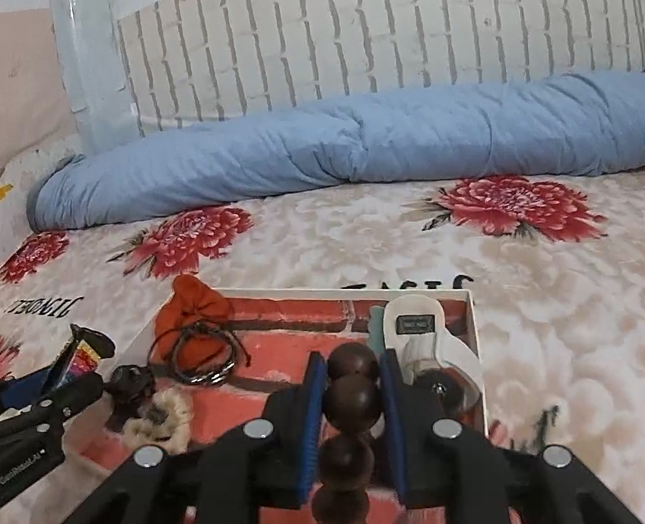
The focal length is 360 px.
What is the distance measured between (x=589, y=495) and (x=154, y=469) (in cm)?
8.7

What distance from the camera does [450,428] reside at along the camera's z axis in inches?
2.88

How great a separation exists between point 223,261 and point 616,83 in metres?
0.886

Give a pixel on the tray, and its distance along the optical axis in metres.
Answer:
[473, 331], 0.286 metres

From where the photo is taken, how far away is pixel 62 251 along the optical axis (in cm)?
77.0

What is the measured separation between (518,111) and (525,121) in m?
0.034

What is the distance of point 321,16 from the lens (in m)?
0.893

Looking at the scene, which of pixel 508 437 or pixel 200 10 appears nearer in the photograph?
pixel 508 437

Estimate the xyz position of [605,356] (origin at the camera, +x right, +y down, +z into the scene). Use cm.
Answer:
(24.5, 8.4, 24.0)

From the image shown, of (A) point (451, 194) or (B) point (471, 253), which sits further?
(A) point (451, 194)

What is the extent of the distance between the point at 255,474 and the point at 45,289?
29.83 inches

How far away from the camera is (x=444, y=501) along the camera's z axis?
6.0 centimetres

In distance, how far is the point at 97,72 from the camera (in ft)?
3.337

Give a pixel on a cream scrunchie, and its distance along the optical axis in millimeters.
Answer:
(161, 416), 265 millimeters

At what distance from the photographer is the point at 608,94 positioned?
53.2cm

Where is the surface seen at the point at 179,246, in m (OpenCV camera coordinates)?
(-0.251, -0.027, 0.603)

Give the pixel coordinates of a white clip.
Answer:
(421, 331)

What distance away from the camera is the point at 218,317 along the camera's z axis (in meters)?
0.369

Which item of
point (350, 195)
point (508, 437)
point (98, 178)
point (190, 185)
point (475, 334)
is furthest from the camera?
point (98, 178)

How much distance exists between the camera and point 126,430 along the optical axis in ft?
0.862

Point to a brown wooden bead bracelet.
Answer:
[349, 410]
